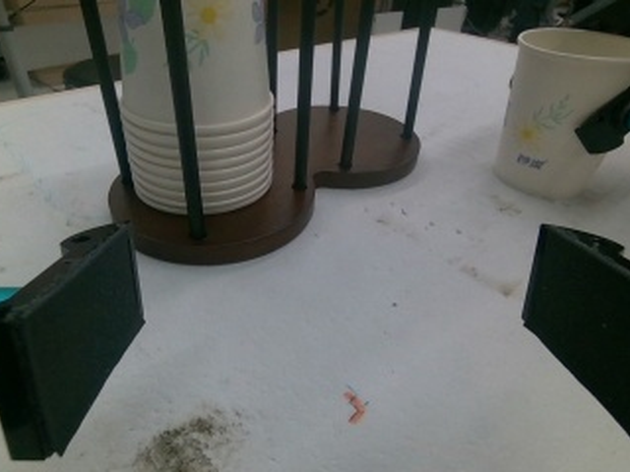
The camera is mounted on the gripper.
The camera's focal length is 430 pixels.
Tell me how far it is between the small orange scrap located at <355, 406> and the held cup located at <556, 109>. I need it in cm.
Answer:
My estimate is 19.0 centimetres.
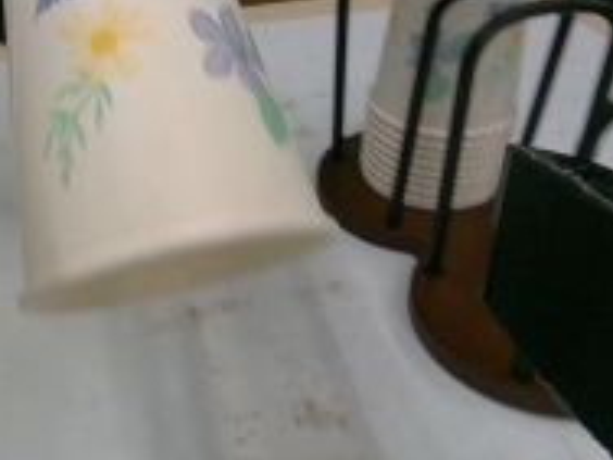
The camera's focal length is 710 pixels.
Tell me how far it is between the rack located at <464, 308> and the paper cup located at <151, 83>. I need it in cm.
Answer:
My estimate is 22.6 centimetres.
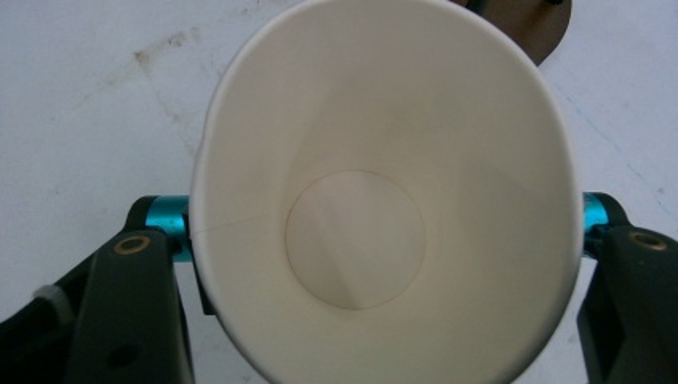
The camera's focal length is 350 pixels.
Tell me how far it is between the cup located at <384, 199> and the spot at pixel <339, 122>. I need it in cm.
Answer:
My estimate is 3.2 centimetres.
